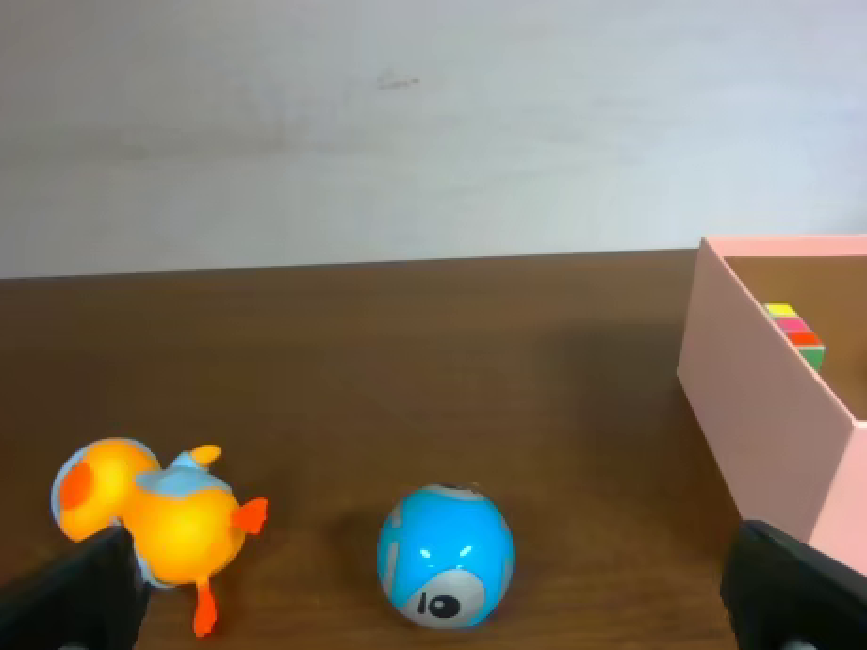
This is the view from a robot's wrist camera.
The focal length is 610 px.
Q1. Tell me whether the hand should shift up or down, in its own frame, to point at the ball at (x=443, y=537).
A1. It's down in the gripper's frame.

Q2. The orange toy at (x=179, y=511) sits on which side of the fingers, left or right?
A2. Hmm, left.

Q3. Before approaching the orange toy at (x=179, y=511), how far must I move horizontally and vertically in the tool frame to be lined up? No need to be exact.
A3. Go 12cm to the left and 12cm down.

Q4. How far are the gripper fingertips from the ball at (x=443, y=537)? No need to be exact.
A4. approx 15cm

